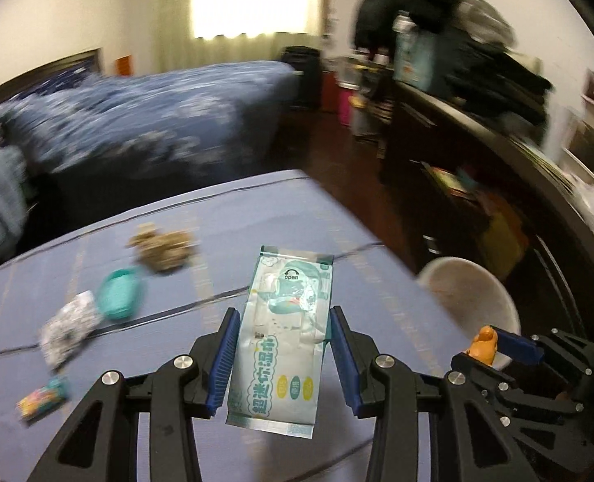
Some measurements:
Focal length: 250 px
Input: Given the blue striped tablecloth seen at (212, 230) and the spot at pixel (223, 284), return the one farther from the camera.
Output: the blue striped tablecloth seen at (212, 230)
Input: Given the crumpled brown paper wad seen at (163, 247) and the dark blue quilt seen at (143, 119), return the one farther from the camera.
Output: the dark blue quilt
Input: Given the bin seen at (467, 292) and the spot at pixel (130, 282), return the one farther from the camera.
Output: the bin seen at (467, 292)
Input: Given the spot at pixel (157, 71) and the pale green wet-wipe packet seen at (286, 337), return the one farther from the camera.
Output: the spot at pixel (157, 71)
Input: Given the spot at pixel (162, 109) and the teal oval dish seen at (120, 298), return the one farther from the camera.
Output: the spot at pixel (162, 109)
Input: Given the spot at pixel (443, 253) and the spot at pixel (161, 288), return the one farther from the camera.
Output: the spot at pixel (443, 253)
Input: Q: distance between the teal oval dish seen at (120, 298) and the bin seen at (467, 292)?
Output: 56 centimeters
